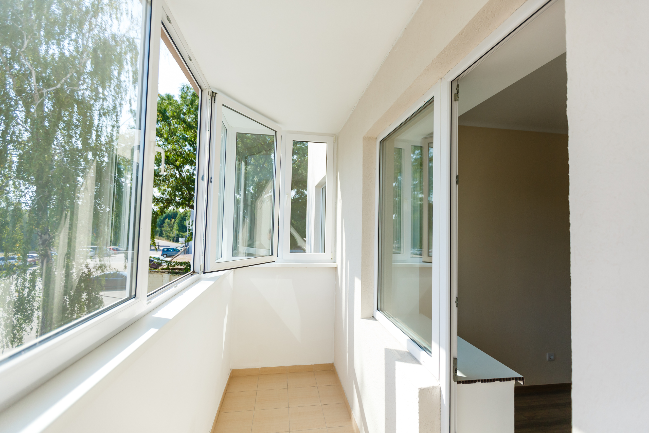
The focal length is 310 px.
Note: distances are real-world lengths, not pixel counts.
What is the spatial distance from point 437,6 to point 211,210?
1934 mm

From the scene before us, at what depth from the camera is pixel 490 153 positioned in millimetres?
3178

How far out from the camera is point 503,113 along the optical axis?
2.83 metres

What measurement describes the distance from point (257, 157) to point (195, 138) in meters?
0.73

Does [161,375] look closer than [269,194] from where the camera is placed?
Yes

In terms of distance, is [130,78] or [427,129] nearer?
[130,78]

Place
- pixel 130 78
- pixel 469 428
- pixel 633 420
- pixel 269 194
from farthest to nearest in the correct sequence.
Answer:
pixel 269 194, pixel 469 428, pixel 130 78, pixel 633 420

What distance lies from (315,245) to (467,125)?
2.08 metres

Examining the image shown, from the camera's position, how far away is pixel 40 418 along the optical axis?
0.61 meters

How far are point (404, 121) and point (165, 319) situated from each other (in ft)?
5.63

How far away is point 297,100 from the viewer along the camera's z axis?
277 centimetres

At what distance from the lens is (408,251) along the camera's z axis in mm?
1885

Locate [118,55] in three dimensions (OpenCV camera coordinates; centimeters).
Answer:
(-73, -57, 111)

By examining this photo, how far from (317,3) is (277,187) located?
78.3 inches

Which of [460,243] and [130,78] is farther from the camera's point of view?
[460,243]

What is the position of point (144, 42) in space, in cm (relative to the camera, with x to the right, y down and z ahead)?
(-79, -77, 138)

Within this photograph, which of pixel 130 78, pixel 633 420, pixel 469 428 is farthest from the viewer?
pixel 469 428

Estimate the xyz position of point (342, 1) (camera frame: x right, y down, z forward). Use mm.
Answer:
(85, -1039, 1513)

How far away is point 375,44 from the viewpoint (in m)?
1.88

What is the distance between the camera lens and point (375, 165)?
98.7 inches

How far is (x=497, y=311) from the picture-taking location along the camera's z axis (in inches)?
124

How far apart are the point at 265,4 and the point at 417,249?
1.50m

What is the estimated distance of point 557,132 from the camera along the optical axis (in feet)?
10.6
